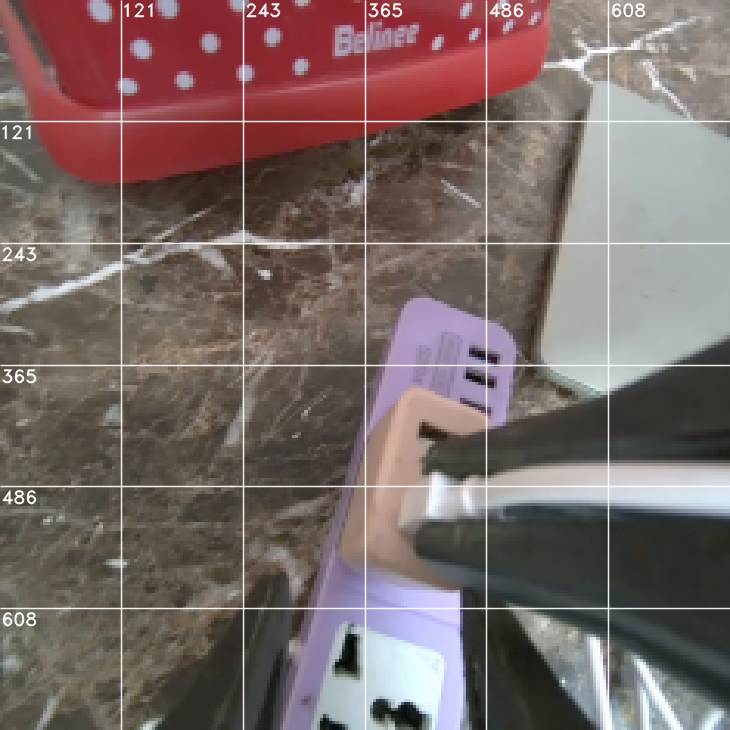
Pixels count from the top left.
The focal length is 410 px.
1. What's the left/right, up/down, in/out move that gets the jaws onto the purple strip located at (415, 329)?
The fingertips will meet the purple strip located at (415, 329) after a gripper-frame move of 1.7 cm to the right, 2.8 cm up and 8.5 cm forward.
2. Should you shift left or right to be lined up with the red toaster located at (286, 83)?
In the photo, the red toaster located at (286, 83) is found to the left of the gripper.
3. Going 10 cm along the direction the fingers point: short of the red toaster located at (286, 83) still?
Yes
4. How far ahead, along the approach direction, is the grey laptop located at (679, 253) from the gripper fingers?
Along where the gripper points, the separation between its tips and the grey laptop located at (679, 253) is 16.4 cm.
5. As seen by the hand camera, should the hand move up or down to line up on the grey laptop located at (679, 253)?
To point right at the grey laptop located at (679, 253), the image-frame shift for the gripper is up.
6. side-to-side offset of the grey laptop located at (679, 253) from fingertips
I need to move sideways to line up with the grey laptop located at (679, 253), and the move is 16.9 cm to the right.
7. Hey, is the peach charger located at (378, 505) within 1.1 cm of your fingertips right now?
No
